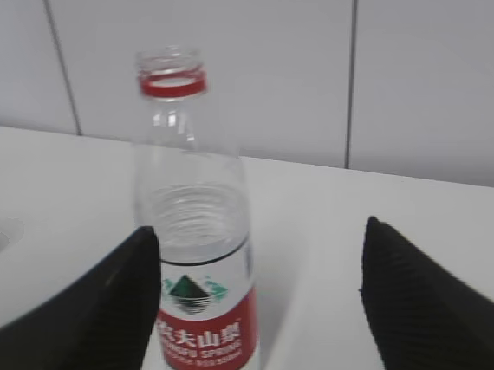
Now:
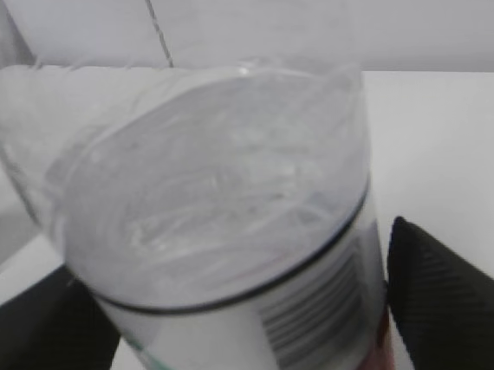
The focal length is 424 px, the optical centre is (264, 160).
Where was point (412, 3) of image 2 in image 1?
[270, 119]
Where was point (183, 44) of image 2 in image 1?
[97, 120]
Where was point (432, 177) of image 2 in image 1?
[277, 226]
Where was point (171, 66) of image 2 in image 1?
[81, 134]
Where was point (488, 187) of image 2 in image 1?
[305, 232]
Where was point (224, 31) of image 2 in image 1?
[136, 115]
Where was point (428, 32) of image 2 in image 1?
[278, 137]
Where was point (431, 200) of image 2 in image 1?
[276, 239]
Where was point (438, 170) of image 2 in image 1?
[281, 222]
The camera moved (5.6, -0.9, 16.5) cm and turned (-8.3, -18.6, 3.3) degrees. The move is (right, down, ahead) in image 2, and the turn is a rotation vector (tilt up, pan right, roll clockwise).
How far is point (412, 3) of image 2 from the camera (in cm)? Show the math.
Same point in image 1: (270, 119)
Lens distortion: small
Without the rotation = (270, 119) rotated by (8.3, 18.6, -3.3) degrees = (411, 46)
Disparity in y = 46 - 3 = 43 px
Pixels from centre = 46 - 160 = -114 px
Depth = (focal length × move down - pixels from centre × move ahead) / disparity = (424 × (-0.9) - (-114) × 16.5) / 43 = (-381.6 - (-1881)) / 43 = 1499.4 / 43 = 34.9 cm
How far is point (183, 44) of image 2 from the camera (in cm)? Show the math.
Same point in image 1: (97, 120)
Lens distortion: small
Without the rotation = (97, 120) rotated by (8.3, 18.6, -3.3) degrees = (237, 67)
Disparity in x = 237 - 183 = 54 px
Pixels from centre = 237 - 264 = -27 px
Depth = (focal length × move right - pixels from centre × move ahead) / disparity = (424 × 5.6 - (-27) × 16.5) / 54 = (2374.4 - (-445.5)) / 54 = 2819.9 / 54 = 52.2 cm
